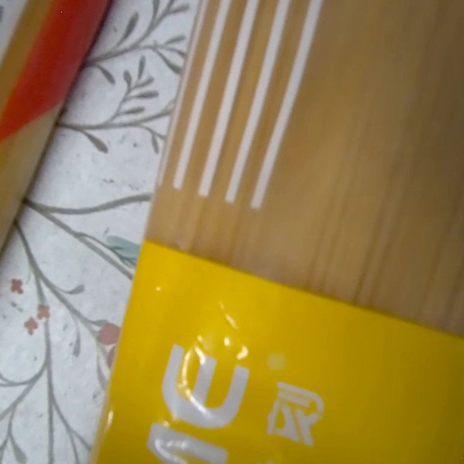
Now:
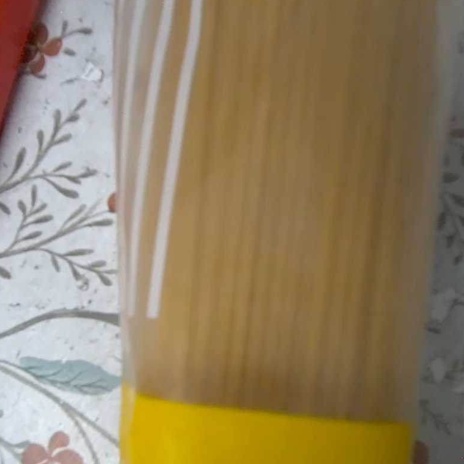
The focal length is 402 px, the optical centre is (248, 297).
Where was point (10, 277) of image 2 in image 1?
[107, 151]
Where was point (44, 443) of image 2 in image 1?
[121, 325]
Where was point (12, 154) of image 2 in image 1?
[123, 18]
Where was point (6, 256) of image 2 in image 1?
[105, 128]
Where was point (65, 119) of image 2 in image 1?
out of view
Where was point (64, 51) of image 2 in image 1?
out of view
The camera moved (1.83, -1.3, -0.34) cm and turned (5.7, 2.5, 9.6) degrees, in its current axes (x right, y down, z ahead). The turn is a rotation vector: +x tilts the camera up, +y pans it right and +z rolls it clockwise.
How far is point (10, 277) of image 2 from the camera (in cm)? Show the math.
Match in image 1: (107, 151)
Lens distortion: small, but non-square pixels can throw off triangulation
Estimated depth ≈ 10.7 cm
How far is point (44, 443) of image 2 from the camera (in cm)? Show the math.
Match in image 1: (121, 325)
Lens distortion: small, but non-square pixels can throw off triangulation
Estimated depth ≈ 10.5 cm
